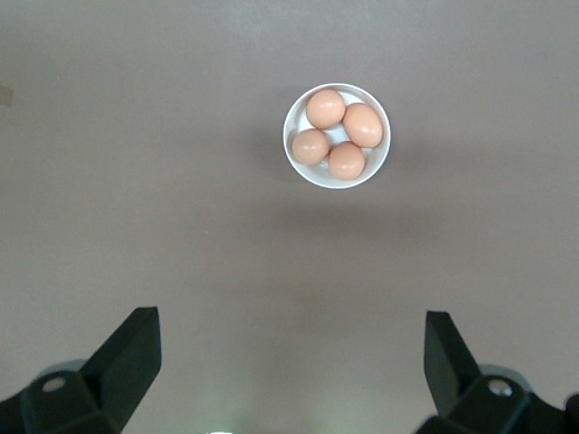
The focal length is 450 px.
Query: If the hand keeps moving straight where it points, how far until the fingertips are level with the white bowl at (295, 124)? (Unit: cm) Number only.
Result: 36.9
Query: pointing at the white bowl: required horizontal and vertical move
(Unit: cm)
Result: 2.1 left, 5.4 up
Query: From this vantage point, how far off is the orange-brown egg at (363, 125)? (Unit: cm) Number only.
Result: 50.1
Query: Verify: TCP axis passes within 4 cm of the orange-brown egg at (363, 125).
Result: no
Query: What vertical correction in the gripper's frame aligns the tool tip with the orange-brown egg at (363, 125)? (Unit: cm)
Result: 5.4 up
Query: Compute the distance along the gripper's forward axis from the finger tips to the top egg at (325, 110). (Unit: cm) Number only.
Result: 34.4
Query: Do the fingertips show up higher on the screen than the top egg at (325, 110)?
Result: no
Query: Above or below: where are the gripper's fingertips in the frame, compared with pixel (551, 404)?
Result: above
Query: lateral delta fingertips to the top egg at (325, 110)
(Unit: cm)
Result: 1.3 right
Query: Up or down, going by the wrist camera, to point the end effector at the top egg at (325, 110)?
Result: up
